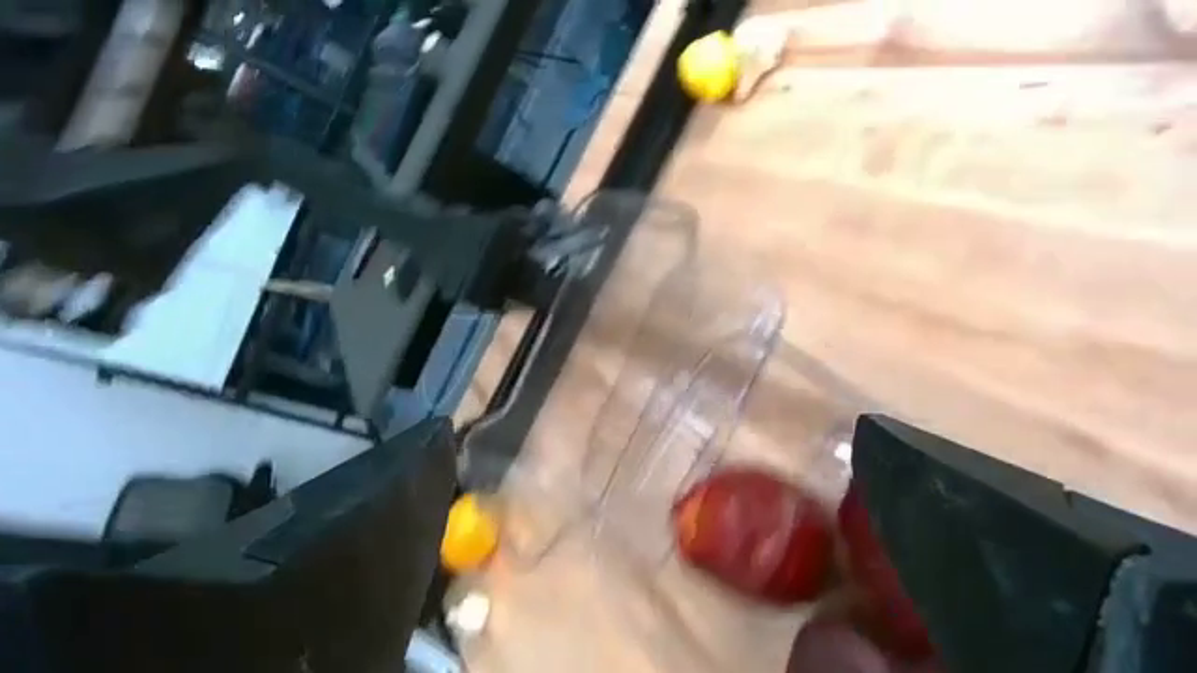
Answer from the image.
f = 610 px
the red apple at x=750, y=524 grip opening = 8.1 cm
depth of the red apple at x=750, y=524 = 30.2 cm
